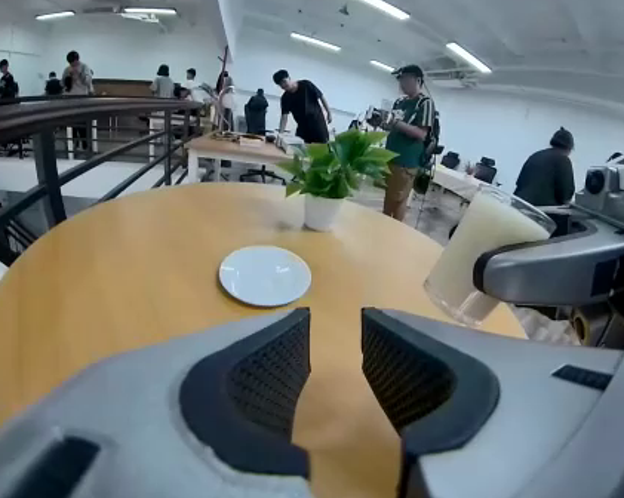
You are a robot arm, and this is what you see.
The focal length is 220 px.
What's the depth to the point at x=460, y=175? I need it in metres. Leave out the unit.
Answer: 2.58
Work out which of the point at x=194, y=282 and the point at x=512, y=74 is closer to the camera.
Answer: point at x=194, y=282
From the camera's point of view, which is nearer: the point at x=446, y=228 or the point at x=383, y=74?
Answer: point at x=446, y=228
camera to the point at x=316, y=70 distance pls
I need it in metres. Leave out the unit.
Answer: 4.59
What's the spatial distance between the point at x=316, y=70 and the point at x=446, y=228? I need it in metres. Leave out the unit.
Answer: 4.98
How much is the distance from the point at x=460, y=175 to the point at x=211, y=20? I need it in metres. Leave out the unit.
Answer: 4.03
